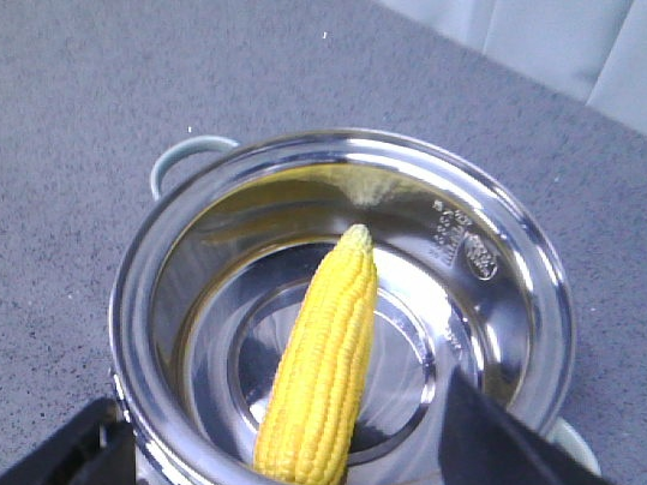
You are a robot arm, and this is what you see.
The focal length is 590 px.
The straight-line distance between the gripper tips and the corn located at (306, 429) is 19 cm.
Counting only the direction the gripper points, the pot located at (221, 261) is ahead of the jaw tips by 27 cm.
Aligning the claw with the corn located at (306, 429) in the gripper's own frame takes 1 cm right and 11 cm down.
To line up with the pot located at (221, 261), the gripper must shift left.
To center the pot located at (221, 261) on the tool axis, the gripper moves 4 cm left and 6 cm down.
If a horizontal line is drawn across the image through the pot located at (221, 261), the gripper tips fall below it.
